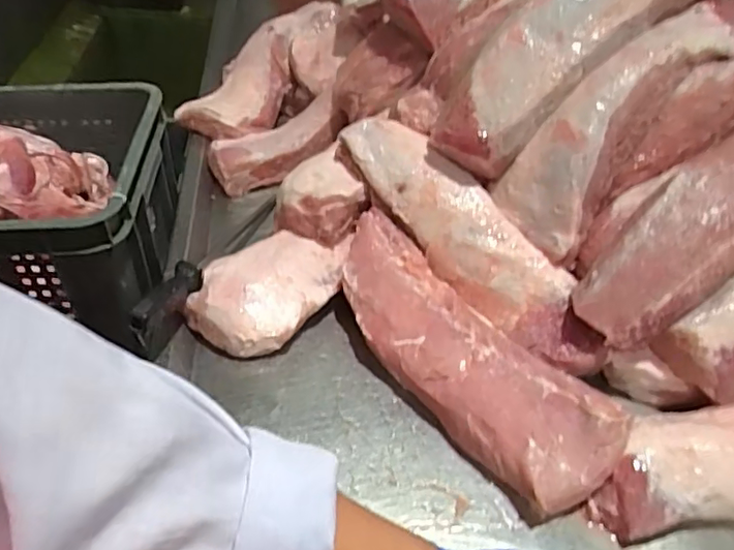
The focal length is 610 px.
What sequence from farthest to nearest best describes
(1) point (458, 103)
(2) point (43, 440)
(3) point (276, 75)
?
(3) point (276, 75) → (1) point (458, 103) → (2) point (43, 440)

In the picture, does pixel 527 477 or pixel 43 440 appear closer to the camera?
pixel 43 440

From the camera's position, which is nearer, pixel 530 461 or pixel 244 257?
pixel 530 461

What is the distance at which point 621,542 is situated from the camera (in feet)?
1.919

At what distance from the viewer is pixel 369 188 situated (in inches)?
32.64

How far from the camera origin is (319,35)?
1209 millimetres

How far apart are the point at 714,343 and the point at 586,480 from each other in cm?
21.8

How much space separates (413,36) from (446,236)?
0.368 meters

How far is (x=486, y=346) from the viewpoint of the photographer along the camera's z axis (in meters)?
0.680

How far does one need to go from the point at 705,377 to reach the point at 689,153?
0.284 metres

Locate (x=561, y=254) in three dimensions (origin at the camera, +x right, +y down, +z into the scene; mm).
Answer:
(240, -25, 748)

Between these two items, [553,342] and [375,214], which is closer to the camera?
[553,342]

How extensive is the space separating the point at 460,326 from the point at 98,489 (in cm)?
48.9

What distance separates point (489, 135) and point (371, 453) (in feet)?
1.329

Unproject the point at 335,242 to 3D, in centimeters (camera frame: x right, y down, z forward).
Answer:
(-4.3, -4.4, 82.0)

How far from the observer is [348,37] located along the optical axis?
1.134 m

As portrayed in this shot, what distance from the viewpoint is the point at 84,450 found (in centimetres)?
26.2

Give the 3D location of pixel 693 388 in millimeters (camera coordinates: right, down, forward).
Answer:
(371, 129, 690)

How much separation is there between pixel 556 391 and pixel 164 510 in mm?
452

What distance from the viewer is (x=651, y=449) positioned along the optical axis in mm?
593

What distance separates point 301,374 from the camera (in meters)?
0.721

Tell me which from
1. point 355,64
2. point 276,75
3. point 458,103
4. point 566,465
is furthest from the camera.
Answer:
point 276,75

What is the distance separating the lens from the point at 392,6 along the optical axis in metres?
0.933
